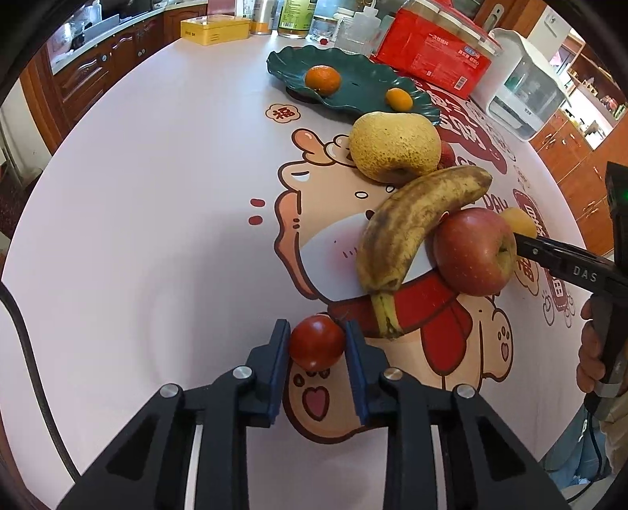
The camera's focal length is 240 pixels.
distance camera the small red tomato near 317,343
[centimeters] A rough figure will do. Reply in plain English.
The small red tomato near 317,343 lies at roughly 10 centimeters from the camera.

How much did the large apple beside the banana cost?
The photo doesn't show what the apple cost, so I can't tell.

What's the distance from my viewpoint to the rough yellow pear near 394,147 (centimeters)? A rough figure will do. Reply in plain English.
Measured from the camera, the rough yellow pear near 394,147 is 15 centimeters away.

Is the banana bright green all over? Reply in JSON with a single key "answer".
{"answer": "no"}

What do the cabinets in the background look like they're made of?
Reddish-brown wood

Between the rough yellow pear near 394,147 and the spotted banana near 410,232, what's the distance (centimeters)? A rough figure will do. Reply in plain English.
The direct distance between the rough yellow pear near 394,147 and the spotted banana near 410,232 works out to 6 centimeters.

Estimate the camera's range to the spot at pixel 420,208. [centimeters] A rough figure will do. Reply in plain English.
The spot at pixel 420,208 sits 14 centimeters from the camera.

